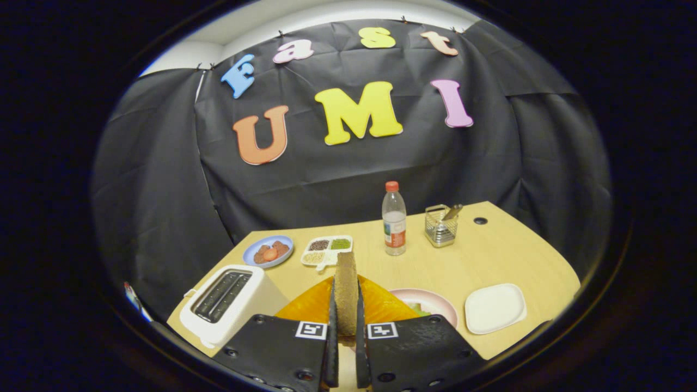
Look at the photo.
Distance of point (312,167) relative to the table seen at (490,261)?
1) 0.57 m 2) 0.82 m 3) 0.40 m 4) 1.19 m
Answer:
2
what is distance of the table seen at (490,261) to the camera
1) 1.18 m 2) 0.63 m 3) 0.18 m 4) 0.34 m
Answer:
4
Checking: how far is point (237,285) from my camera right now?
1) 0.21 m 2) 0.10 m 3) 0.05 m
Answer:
1
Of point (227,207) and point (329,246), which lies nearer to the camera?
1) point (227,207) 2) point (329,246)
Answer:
2
